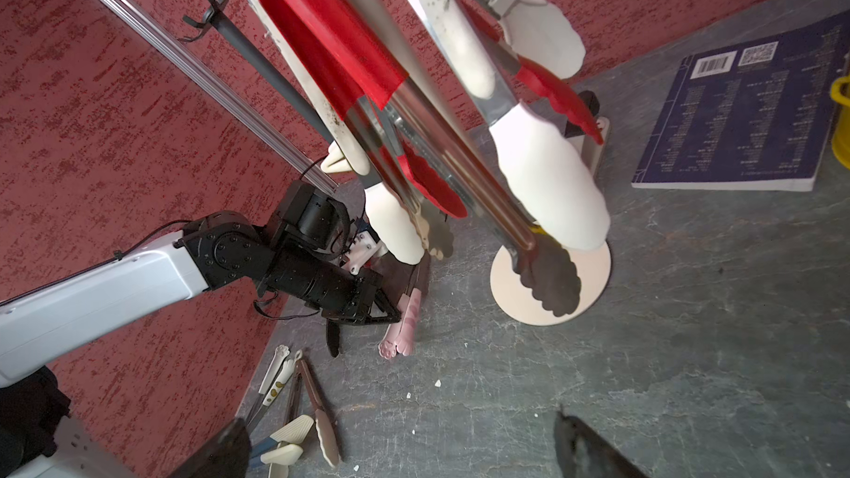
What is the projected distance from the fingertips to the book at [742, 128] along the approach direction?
278 millimetres
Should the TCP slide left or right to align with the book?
Right
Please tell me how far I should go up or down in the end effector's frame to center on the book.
Up 57 millimetres
